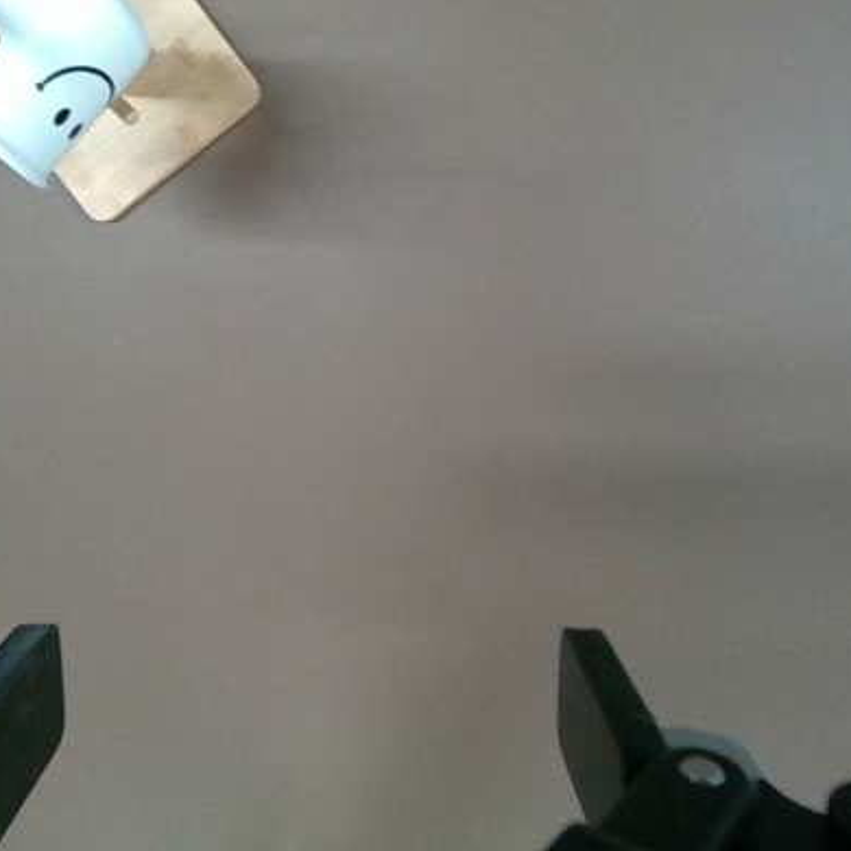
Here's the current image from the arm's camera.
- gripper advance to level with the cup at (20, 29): 20cm.
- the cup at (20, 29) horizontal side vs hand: Left.
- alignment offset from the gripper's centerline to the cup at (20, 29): Left by 13cm, up by 18cm.
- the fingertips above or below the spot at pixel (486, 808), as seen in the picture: Above.
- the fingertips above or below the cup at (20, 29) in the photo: Below.
